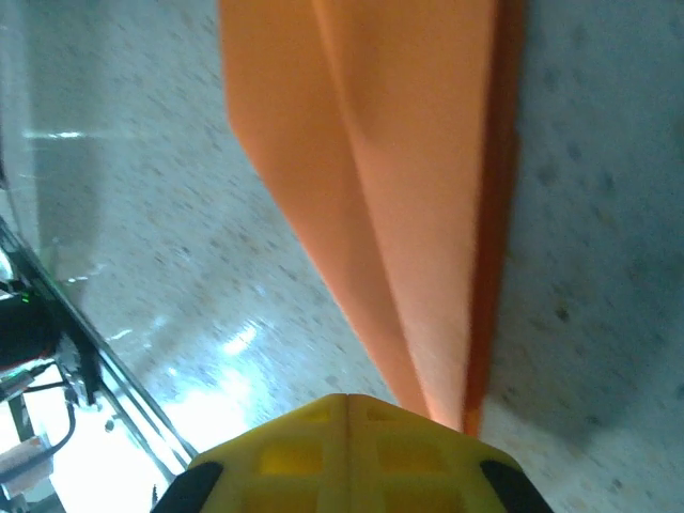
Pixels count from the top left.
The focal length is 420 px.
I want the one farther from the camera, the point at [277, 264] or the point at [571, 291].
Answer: the point at [277, 264]
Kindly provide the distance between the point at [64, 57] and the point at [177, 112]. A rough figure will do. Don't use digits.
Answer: twelve centimetres
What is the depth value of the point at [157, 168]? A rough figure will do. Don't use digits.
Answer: eighteen centimetres
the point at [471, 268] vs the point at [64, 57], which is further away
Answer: the point at [64, 57]
